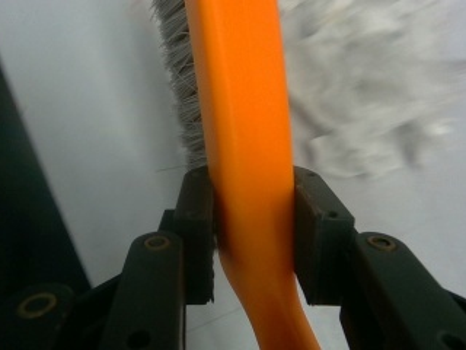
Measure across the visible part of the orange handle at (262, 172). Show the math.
Real size ≈ 2.3 cm
Edges: (211, 179), (292, 168)
Size in the image = √((292 − 211)² + (179 − 168)²) = 82 px
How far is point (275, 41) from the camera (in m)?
0.08
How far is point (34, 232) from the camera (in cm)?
18.1
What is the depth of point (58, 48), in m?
0.19
